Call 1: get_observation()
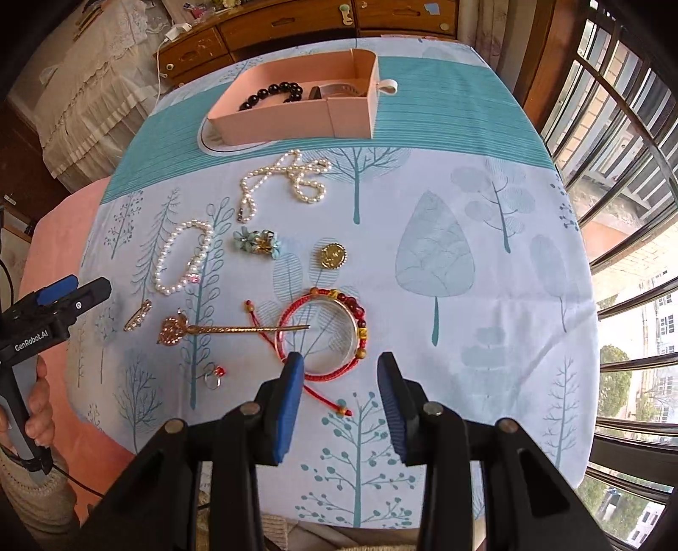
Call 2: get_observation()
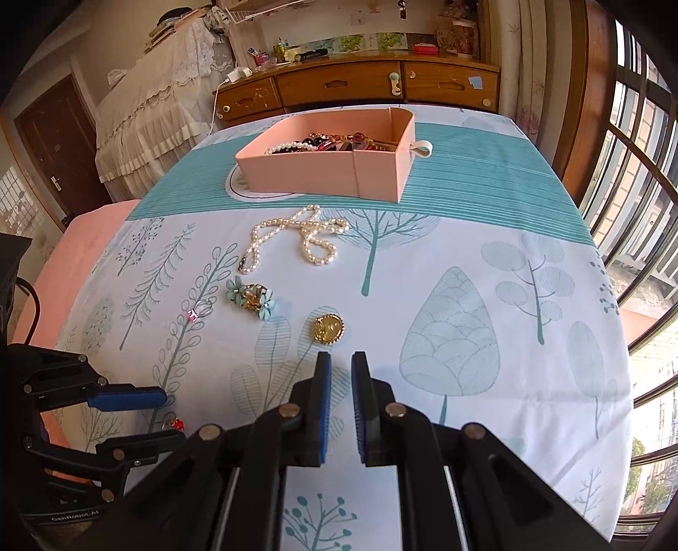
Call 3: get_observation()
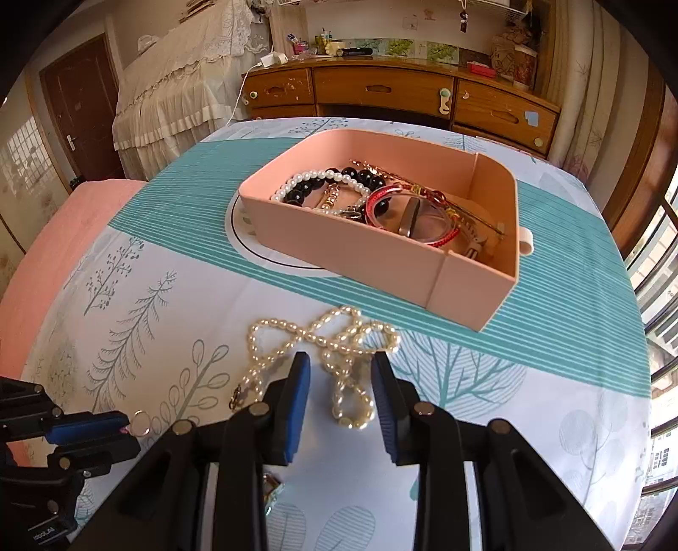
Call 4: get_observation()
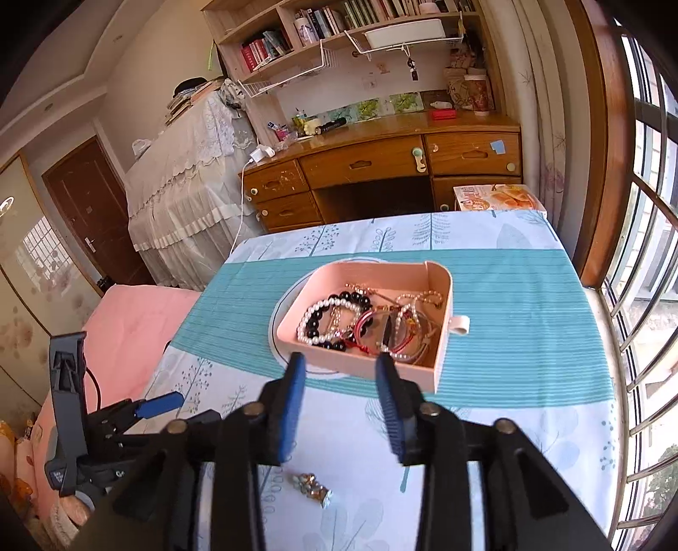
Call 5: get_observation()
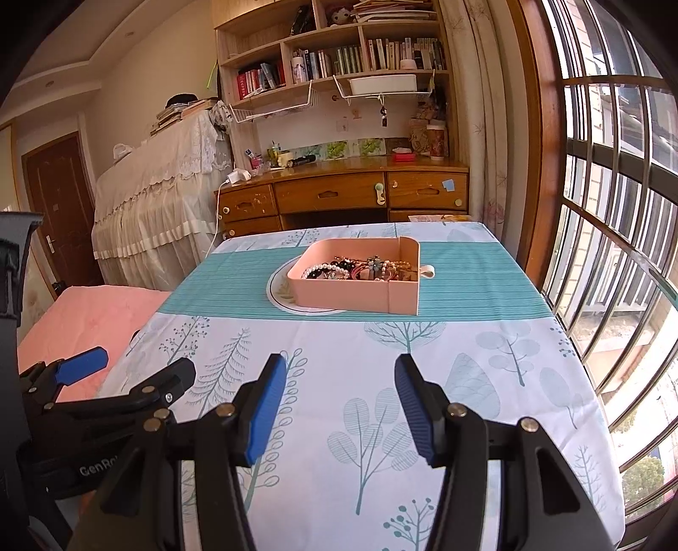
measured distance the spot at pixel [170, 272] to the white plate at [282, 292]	137.4 cm
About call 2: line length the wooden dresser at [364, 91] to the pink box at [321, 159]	81.3 cm
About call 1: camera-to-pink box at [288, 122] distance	20.8 cm
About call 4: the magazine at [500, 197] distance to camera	57.2 cm
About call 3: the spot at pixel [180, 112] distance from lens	87.1 cm
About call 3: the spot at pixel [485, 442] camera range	6.3 cm
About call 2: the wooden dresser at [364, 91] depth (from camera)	72.6 cm
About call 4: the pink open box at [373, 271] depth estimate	32.0 cm
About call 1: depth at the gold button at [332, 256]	18.3 cm
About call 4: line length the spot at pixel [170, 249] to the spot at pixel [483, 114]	194.6 cm
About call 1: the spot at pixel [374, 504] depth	13.6 cm
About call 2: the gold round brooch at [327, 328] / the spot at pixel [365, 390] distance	6.6 cm
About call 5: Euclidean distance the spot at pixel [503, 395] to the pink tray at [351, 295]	21.4 cm
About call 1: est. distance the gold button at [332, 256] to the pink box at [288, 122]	14.7 cm
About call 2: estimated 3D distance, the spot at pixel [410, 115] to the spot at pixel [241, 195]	21.1 cm
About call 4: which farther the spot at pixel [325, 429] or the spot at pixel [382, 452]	the spot at pixel [325, 429]
